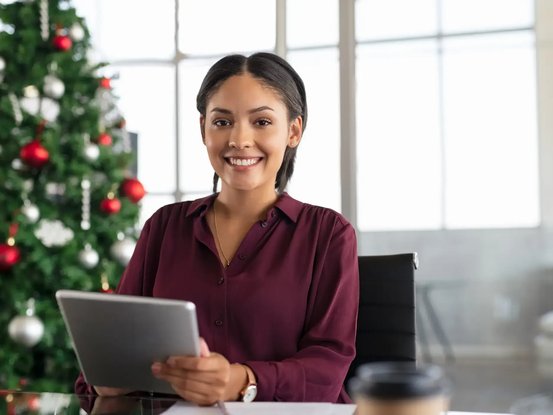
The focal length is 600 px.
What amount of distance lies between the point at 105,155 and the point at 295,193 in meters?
1.36

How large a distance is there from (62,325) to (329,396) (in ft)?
6.10

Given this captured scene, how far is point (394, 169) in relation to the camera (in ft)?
11.8

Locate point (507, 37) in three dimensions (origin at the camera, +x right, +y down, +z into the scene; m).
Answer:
(1.32, -0.97, 3.38)

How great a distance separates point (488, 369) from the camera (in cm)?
340

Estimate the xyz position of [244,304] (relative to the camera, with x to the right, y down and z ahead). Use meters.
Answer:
(-0.07, 0.21, 1.29)

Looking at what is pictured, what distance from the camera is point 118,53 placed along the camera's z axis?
13.9 feet

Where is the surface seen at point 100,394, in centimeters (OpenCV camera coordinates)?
(-34, 36, 116)

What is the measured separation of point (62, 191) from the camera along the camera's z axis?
287cm

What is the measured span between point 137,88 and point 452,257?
2411mm

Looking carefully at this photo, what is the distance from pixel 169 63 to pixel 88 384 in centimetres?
336

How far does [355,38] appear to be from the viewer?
3719 mm

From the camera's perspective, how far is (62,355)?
2.78 meters

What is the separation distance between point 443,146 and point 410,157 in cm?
20

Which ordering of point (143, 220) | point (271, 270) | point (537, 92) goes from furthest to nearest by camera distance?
point (143, 220) → point (537, 92) → point (271, 270)

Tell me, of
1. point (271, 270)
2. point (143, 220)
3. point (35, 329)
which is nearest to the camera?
point (271, 270)

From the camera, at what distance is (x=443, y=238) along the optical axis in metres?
3.51

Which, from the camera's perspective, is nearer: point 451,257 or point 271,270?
point 271,270

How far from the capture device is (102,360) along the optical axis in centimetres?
99

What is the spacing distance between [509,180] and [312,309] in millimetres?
2457

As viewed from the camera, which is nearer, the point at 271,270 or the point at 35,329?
the point at 271,270

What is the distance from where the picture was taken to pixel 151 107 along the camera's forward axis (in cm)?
416

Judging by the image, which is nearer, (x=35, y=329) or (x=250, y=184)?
(x=250, y=184)
